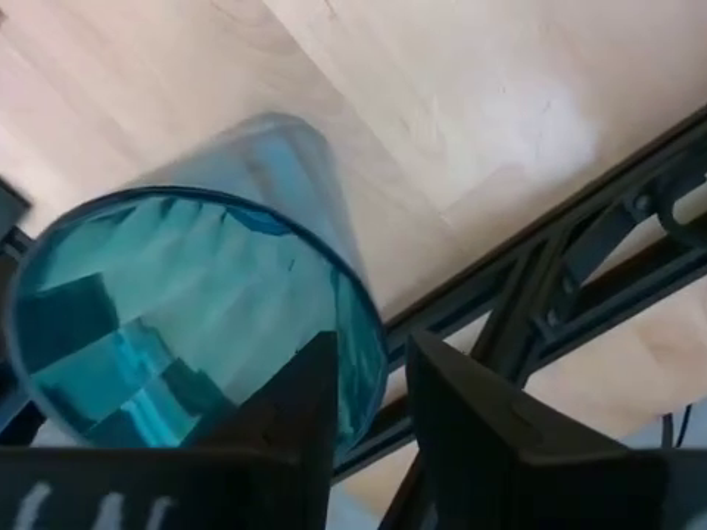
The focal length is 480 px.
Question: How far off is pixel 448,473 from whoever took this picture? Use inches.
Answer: I'd estimate 3.1 in.

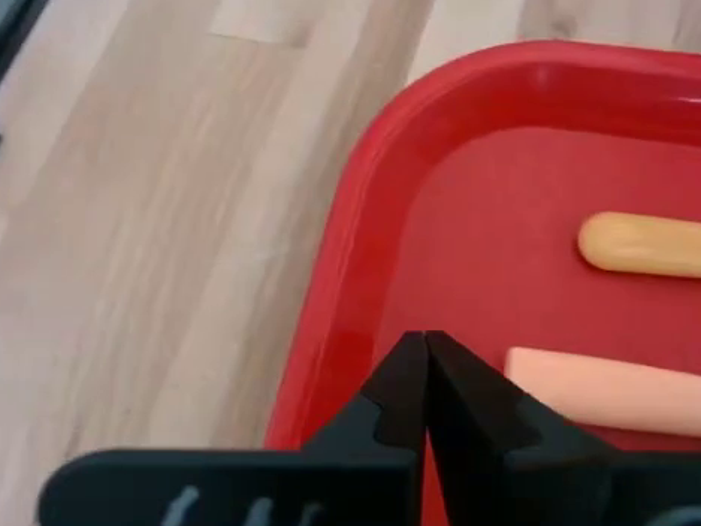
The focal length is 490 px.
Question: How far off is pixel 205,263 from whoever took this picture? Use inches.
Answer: I'd estimate 7.0 in.

